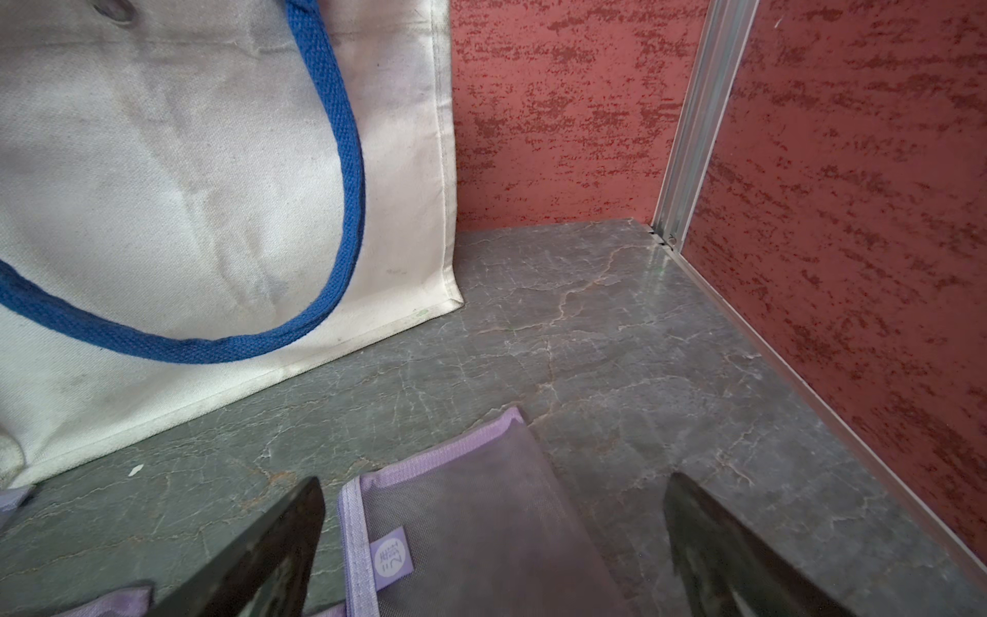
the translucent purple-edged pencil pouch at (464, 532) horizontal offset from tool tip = Left by 0.013 meters
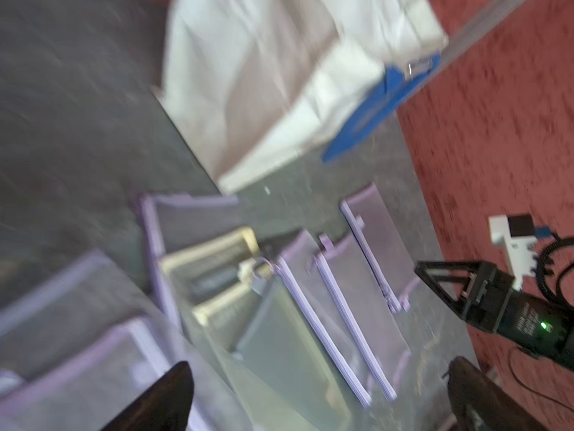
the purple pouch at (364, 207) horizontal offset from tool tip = Right by 0.085 meters
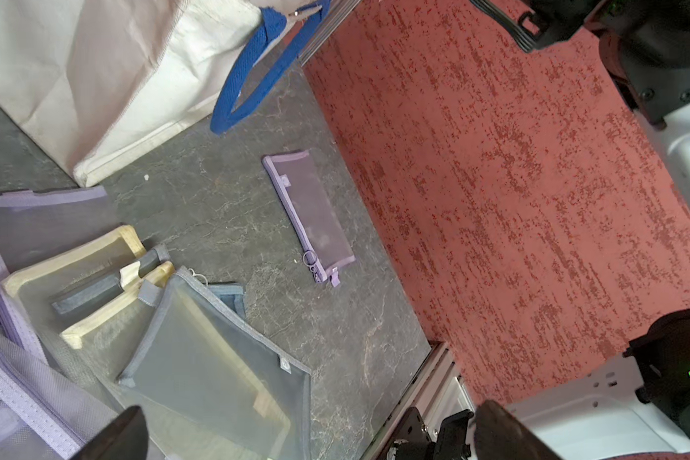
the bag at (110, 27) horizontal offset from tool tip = Left by 0.154 meters
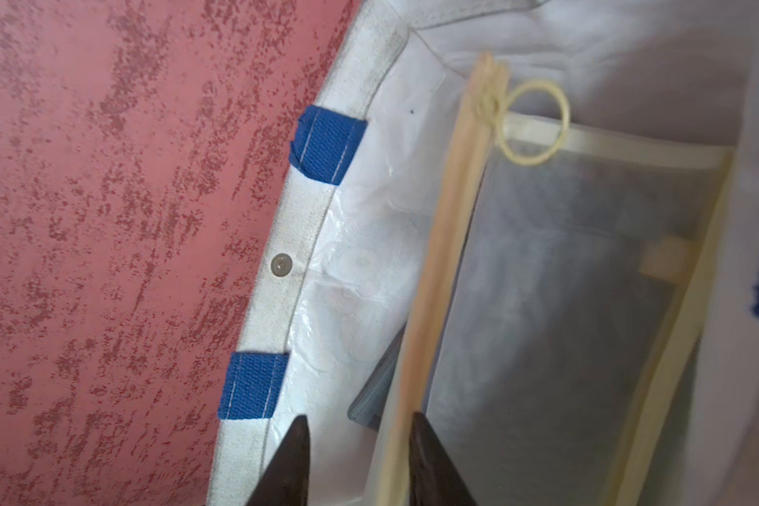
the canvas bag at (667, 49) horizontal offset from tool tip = Right by 0.118 meters
